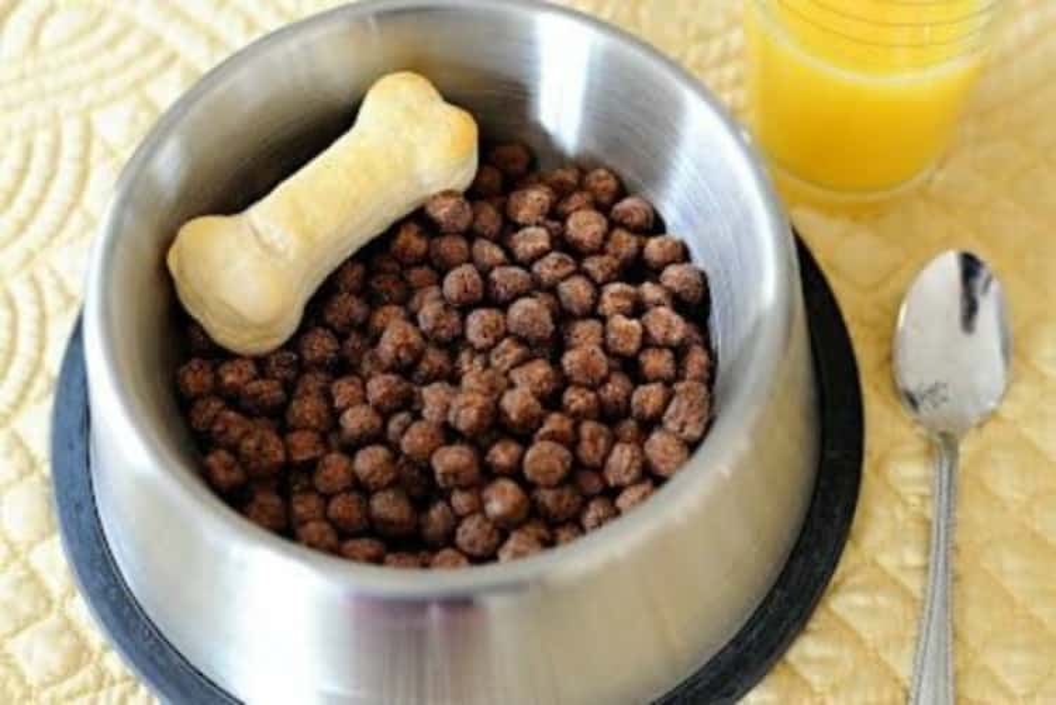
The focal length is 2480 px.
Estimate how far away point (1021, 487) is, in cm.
65.5
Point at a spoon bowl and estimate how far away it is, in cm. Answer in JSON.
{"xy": [952, 345], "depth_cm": 66.5}
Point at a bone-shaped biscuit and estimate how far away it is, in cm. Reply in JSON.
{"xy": [320, 216], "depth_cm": 62.8}
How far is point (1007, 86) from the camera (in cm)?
73.1
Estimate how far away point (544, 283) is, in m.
0.64
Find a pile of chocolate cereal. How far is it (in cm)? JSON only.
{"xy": [468, 380], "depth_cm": 61.5}
